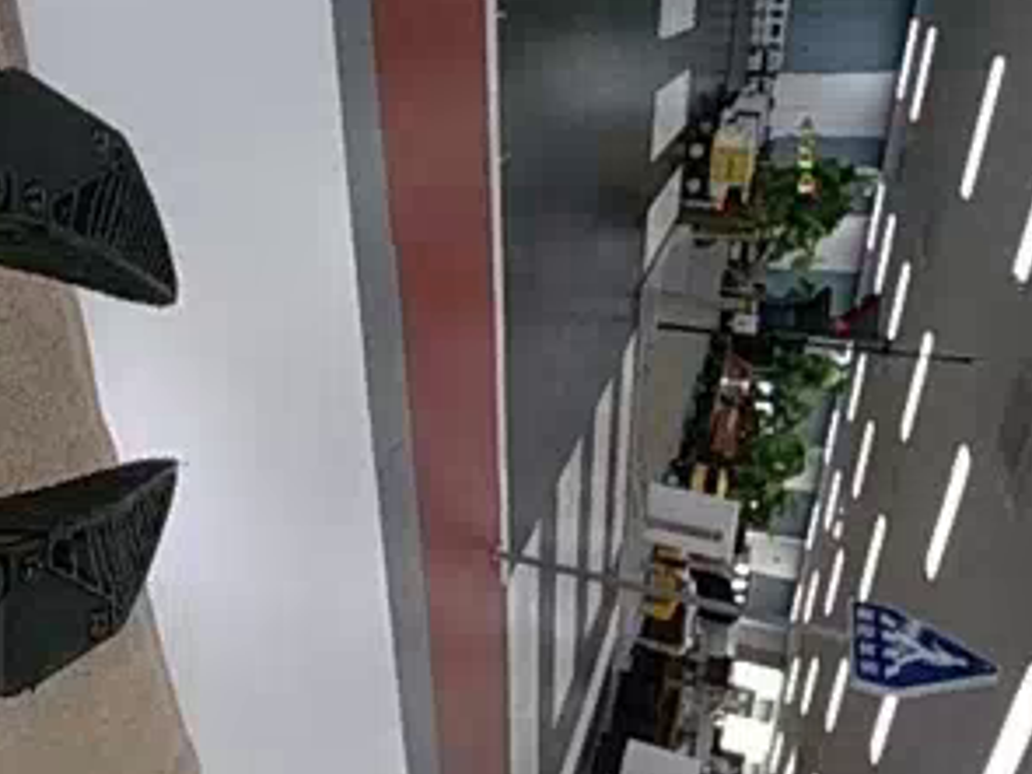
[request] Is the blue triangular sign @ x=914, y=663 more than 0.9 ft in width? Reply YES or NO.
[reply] YES
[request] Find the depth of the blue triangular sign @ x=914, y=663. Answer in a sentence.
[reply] The blue triangular sign @ x=914, y=663 is at a depth of 9.3 ft.
